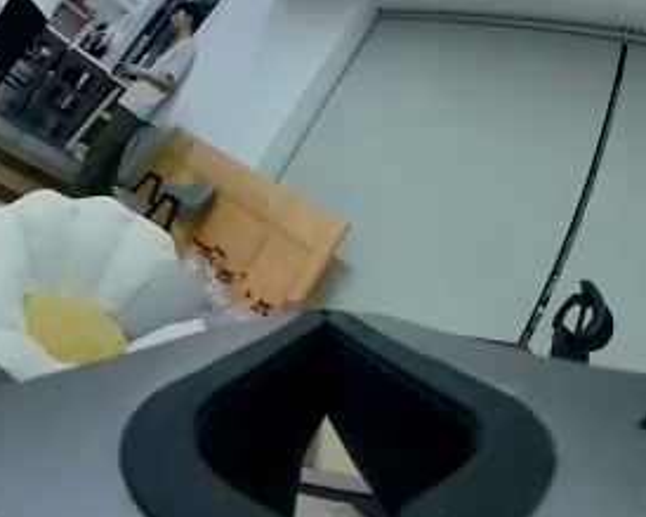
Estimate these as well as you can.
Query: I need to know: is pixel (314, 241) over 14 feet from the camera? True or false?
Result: False.
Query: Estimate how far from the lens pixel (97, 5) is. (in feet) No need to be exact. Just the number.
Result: 17
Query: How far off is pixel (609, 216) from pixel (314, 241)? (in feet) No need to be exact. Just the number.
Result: 4
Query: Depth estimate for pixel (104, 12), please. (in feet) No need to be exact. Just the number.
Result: 18
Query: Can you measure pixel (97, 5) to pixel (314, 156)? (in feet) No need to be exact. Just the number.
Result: 23
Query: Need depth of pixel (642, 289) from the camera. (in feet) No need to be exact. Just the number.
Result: 4
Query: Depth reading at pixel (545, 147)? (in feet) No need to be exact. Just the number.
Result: 5
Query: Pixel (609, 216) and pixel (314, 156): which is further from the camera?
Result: pixel (314, 156)
